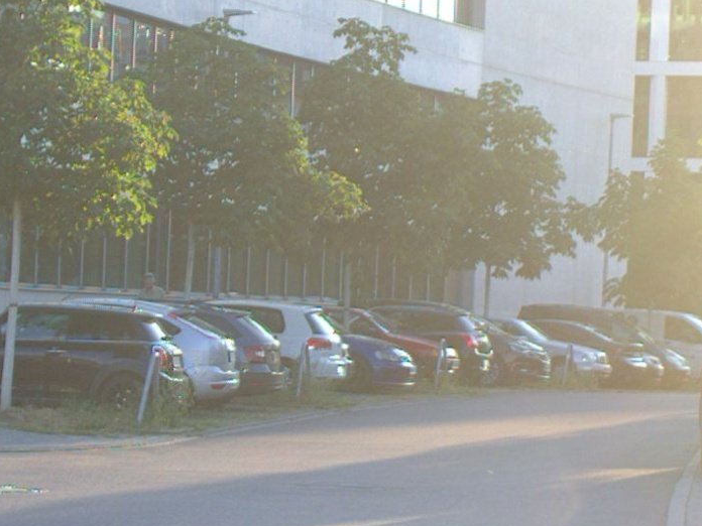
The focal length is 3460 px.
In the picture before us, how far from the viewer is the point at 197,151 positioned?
137 feet

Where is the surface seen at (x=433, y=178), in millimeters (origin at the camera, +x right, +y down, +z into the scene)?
(1446, -1460, 60645)

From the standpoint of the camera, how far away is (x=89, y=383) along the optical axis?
42.8 meters

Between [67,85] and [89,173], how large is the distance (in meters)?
1.36

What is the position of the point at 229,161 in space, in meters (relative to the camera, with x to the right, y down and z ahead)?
(-1.78, -1.47, 50.54)

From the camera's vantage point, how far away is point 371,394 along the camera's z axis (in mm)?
51407

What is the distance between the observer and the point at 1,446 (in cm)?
3665

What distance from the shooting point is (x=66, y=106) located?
40.4m

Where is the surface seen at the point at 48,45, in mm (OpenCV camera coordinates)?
(-3581, -2560, 40973)

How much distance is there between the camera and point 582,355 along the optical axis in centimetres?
7296

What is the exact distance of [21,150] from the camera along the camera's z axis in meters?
40.6

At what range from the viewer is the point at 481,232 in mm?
71230

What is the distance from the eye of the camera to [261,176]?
50.6 meters
